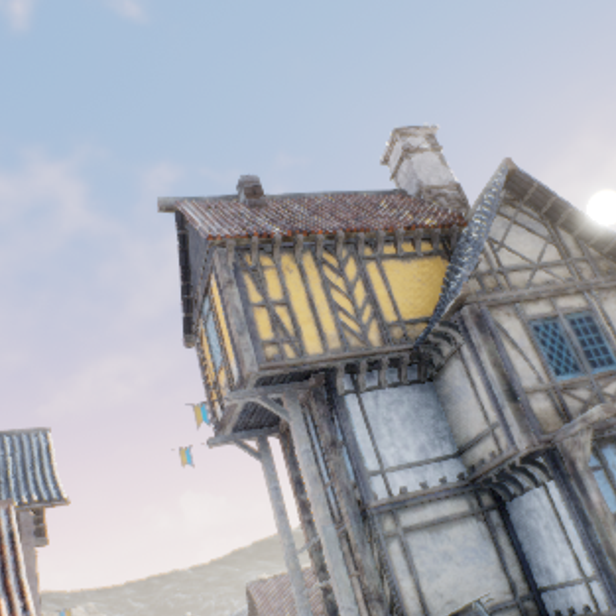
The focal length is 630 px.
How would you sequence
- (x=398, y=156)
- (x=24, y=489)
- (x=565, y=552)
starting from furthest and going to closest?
(x=398, y=156) → (x=24, y=489) → (x=565, y=552)

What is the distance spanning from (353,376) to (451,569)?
4.32 metres

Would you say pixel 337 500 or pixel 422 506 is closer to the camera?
pixel 422 506

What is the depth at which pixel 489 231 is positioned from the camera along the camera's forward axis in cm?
1285

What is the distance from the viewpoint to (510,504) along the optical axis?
12.9 meters

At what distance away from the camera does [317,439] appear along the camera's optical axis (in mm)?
14299

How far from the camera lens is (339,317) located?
13657 mm

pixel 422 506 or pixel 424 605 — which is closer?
pixel 424 605

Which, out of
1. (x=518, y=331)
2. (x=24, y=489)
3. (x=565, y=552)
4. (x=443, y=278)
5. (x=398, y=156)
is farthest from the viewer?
(x=398, y=156)

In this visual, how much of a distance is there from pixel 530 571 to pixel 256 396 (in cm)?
655

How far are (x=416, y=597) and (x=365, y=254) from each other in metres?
7.42

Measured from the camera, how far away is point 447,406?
537 inches

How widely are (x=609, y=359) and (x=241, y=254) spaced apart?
25.9 feet

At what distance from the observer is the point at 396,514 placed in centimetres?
1226

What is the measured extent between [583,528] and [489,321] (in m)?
4.09

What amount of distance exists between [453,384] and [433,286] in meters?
2.68

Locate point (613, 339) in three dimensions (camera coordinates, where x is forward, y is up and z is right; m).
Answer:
(12.81, -0.67, 6.27)

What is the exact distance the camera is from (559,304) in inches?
512

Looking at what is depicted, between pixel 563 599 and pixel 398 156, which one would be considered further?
pixel 398 156

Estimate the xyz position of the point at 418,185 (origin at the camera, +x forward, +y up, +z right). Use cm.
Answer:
(1850, 352, 325)

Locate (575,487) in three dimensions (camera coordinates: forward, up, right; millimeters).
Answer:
(10870, -3158, 4706)

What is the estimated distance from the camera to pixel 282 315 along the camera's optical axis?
1328 centimetres

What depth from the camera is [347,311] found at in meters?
13.8
